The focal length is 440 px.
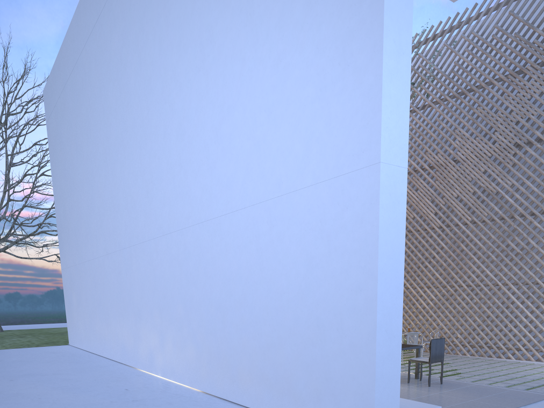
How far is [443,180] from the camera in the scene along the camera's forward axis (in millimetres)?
6352

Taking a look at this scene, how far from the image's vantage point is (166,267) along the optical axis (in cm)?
425

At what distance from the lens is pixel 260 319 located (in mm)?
2903

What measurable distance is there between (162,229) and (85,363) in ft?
8.23

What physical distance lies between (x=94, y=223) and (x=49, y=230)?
7978 millimetres

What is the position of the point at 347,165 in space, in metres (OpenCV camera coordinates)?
(0.37, -0.17, 2.41)

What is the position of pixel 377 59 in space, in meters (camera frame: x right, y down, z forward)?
(0.47, -0.59, 2.35)

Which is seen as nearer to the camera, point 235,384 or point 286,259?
point 286,259

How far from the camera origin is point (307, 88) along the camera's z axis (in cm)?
275

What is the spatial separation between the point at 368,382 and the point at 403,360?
3.38m

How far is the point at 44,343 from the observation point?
27.6 feet

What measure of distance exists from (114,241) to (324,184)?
3785mm

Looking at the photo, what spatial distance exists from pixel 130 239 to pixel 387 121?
11.7ft

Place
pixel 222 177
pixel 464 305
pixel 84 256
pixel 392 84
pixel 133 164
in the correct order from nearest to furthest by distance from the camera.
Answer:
pixel 392 84 → pixel 222 177 → pixel 133 164 → pixel 464 305 → pixel 84 256

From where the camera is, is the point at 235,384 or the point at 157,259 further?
the point at 157,259

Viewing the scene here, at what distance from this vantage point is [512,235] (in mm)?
5465

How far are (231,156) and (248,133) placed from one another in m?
0.23

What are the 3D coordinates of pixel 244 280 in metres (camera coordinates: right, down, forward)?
(-0.19, 0.50, 3.11)

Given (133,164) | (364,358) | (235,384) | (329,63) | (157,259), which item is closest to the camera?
(364,358)

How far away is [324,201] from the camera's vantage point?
252cm

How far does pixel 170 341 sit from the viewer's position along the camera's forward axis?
4138 mm

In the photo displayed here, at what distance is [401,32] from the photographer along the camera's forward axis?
2.41 meters

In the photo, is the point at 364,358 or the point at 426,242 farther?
the point at 426,242
